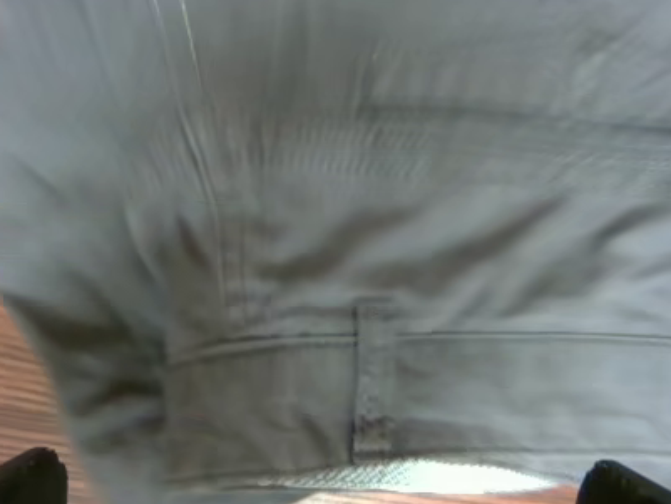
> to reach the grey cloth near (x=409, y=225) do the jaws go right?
Yes.
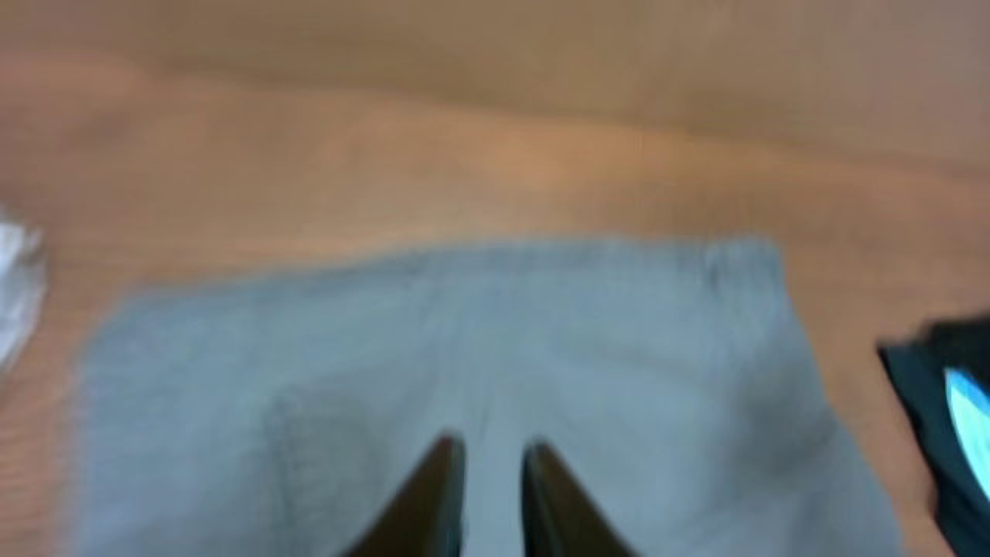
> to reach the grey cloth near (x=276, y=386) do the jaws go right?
No.
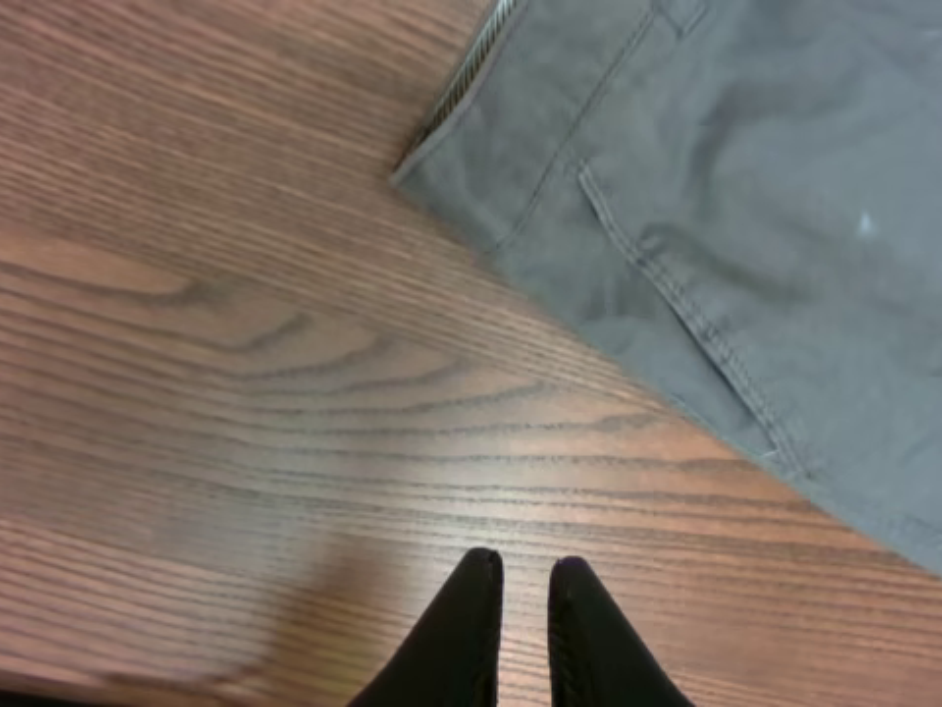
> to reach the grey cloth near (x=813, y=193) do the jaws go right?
Yes.
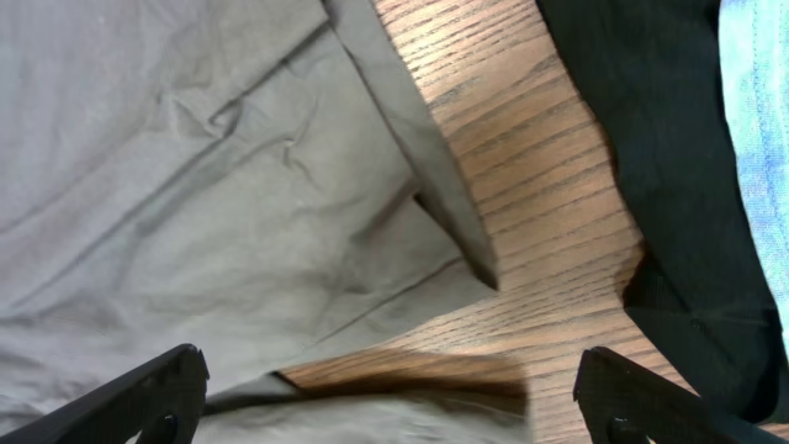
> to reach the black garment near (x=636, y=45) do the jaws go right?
Yes.
